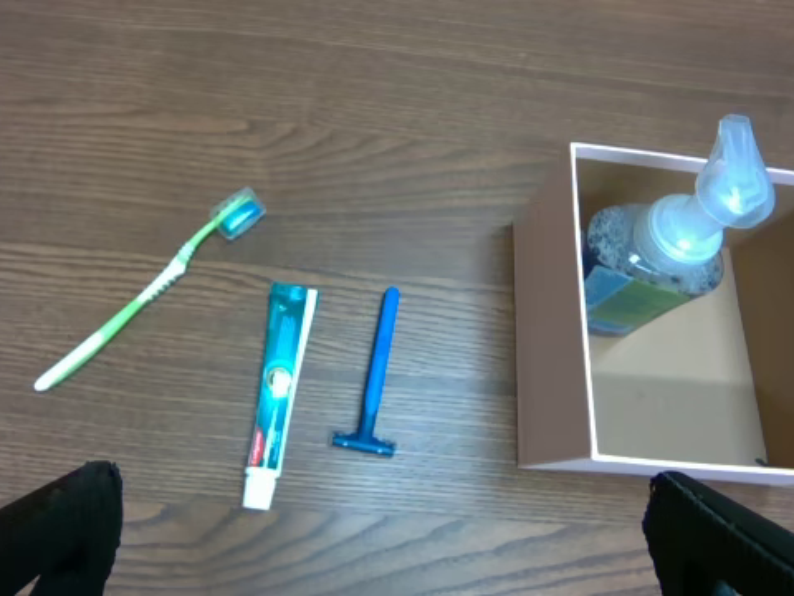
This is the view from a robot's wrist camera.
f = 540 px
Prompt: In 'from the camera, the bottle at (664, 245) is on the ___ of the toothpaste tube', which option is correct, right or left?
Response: right

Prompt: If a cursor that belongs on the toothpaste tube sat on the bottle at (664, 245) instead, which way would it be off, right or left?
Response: right

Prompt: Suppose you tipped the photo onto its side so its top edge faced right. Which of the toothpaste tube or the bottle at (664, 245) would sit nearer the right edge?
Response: the bottle

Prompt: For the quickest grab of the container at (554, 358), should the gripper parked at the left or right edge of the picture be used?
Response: right

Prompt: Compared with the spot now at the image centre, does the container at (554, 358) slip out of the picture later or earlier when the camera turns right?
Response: later

